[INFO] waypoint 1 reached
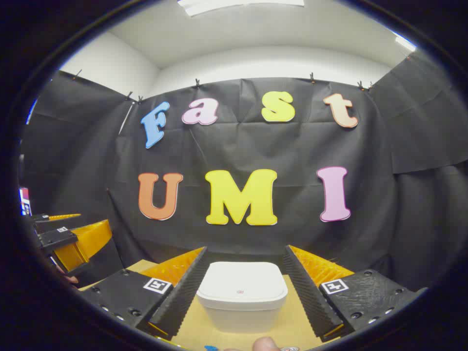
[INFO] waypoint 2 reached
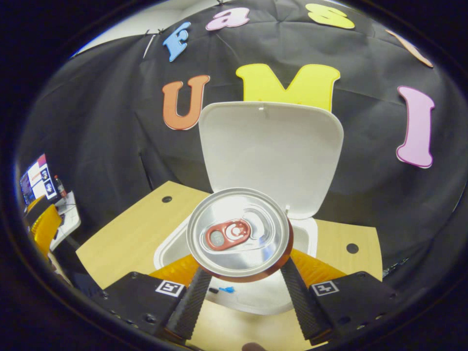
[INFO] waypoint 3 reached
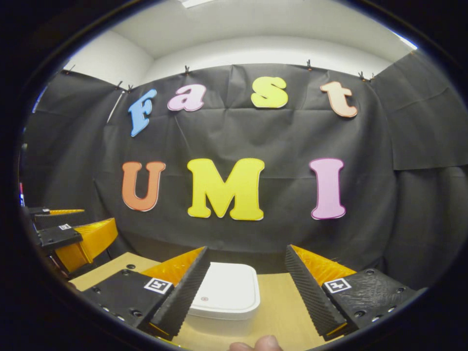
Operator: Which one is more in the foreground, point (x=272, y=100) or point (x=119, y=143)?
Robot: point (x=272, y=100)
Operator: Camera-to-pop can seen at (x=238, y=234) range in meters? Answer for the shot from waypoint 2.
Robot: roughly 0.095 meters
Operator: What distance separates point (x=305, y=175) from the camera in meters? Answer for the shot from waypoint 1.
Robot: roughly 0.682 meters
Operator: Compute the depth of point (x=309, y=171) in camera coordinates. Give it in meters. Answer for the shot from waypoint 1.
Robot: roughly 0.683 meters
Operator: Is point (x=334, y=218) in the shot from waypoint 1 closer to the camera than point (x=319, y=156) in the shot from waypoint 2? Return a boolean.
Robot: false
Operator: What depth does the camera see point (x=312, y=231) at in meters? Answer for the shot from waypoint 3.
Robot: roughly 0.573 meters
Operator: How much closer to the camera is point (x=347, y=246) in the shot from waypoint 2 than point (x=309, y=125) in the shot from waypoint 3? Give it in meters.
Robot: 0.241 meters
